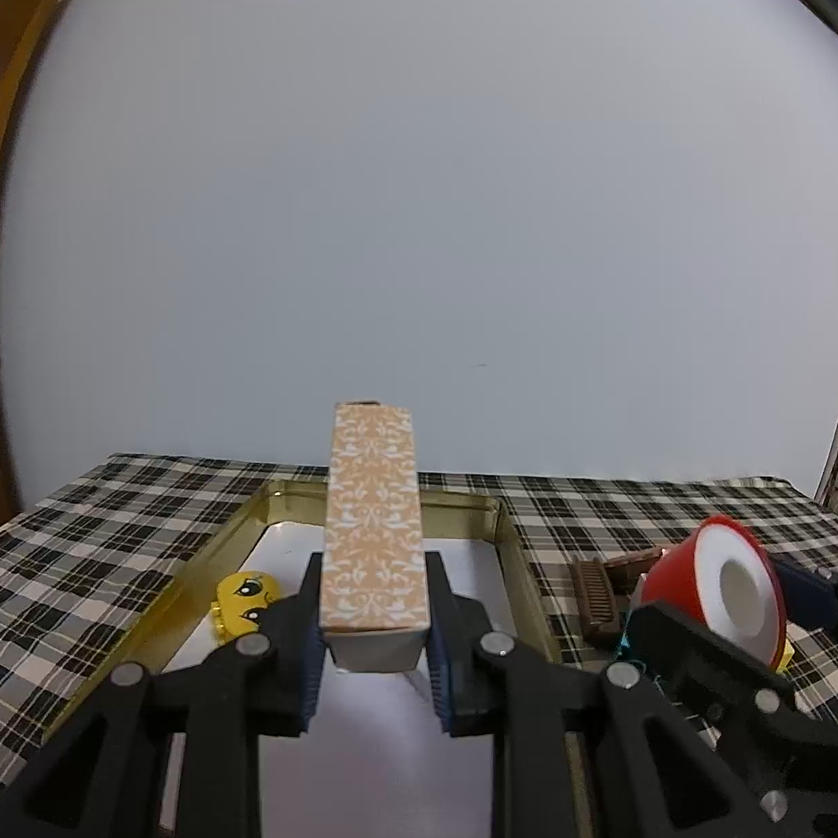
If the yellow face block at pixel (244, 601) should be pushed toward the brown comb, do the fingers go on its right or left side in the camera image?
left
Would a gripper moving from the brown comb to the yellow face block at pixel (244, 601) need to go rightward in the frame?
no
